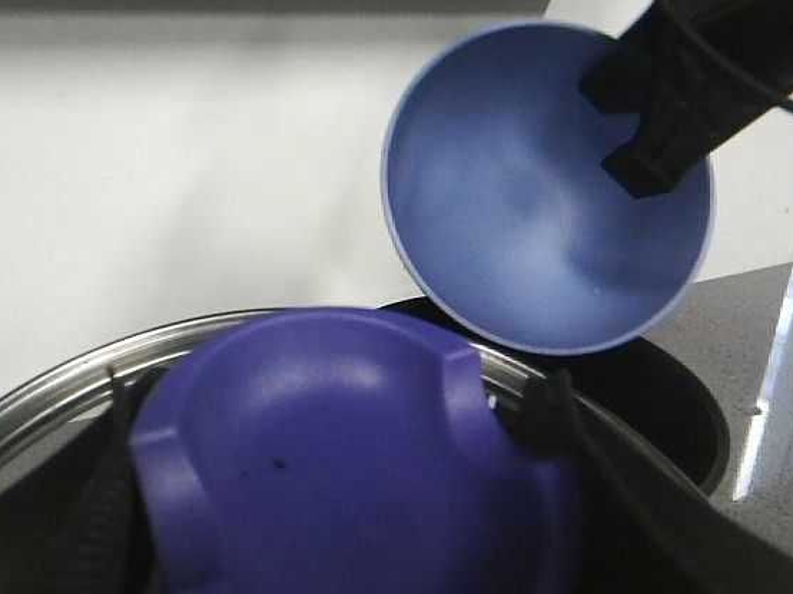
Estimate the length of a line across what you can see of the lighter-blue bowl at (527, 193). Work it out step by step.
Real size ≈ 14.7 cm
Edge pixels: (435, 60), (646, 329)
Apparent size = √((646 − 435)² + (329 − 60)²) = 342 px
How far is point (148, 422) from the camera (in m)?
0.09
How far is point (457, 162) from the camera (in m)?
0.35
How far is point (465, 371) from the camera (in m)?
0.10
